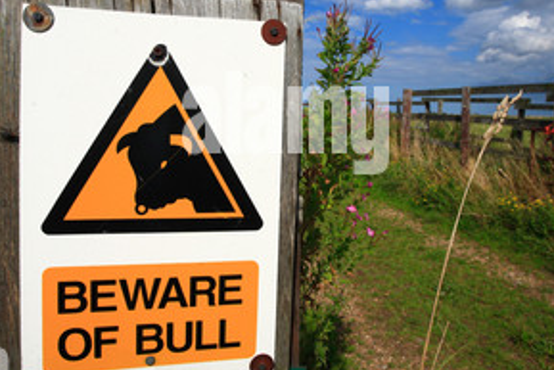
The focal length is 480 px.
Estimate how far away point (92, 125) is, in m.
0.359
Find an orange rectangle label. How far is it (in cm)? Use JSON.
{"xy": [148, 315], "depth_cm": 36.6}
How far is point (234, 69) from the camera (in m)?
0.375
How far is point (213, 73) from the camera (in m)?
0.372
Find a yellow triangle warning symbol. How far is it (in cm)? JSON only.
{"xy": [154, 167], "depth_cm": 36.5}
